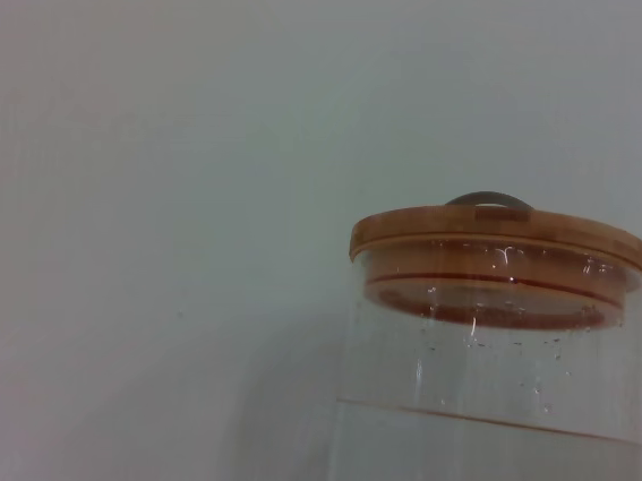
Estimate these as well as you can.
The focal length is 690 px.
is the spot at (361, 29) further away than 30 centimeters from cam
yep
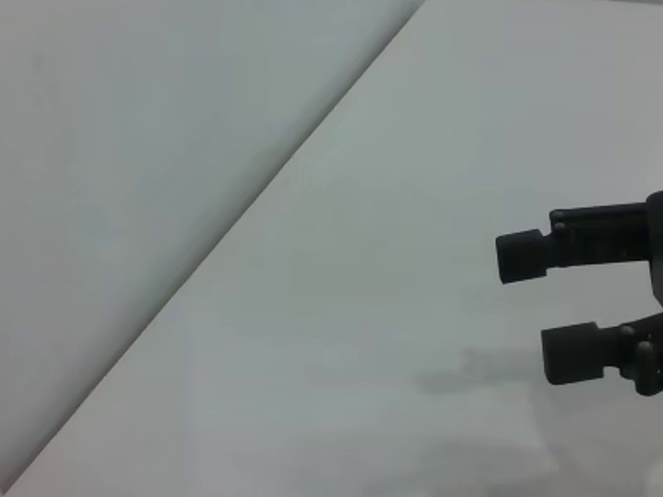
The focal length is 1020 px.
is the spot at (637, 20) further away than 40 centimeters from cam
yep
